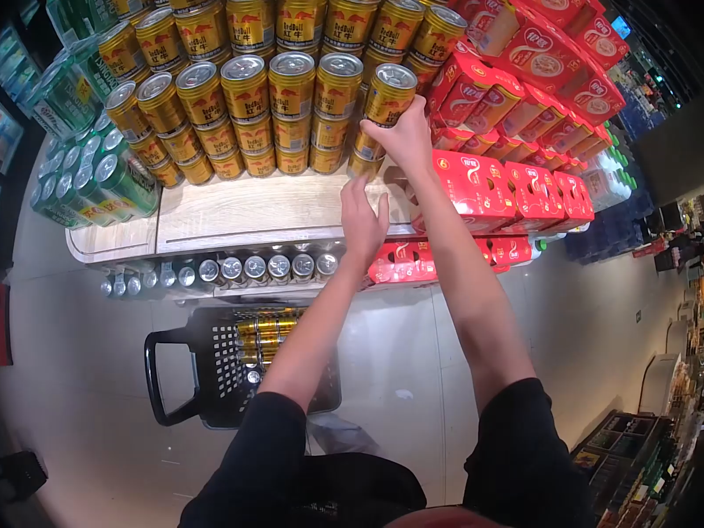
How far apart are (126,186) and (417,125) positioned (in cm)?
49.2

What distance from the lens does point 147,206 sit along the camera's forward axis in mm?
417

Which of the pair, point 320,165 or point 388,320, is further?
point 388,320

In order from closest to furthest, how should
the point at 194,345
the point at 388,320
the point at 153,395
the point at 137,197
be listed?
the point at 137,197, the point at 153,395, the point at 194,345, the point at 388,320

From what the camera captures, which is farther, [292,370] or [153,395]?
[153,395]

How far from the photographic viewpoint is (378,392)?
4.564ft

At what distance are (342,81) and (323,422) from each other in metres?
1.102

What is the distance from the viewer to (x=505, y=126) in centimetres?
43.2

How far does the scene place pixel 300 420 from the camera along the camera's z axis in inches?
11.38

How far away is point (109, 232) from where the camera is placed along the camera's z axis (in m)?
0.423

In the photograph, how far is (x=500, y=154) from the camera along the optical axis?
20.22 inches

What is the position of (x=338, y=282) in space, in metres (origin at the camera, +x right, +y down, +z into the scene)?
(-0.022, 0.029, 0.435)

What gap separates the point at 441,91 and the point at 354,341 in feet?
4.077

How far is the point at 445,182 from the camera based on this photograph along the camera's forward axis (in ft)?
1.448

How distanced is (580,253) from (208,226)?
8.856 ft

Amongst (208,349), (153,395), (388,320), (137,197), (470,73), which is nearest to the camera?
(470,73)

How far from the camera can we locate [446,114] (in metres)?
0.396

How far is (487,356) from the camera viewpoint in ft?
0.867

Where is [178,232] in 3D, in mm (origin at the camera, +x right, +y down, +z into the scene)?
(-340, -64, 455)

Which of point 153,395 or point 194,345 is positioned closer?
point 153,395

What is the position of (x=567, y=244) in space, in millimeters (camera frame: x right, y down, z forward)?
(1857, -175, 1789)

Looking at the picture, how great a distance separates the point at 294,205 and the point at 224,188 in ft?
0.504

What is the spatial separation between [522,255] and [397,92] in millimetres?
751
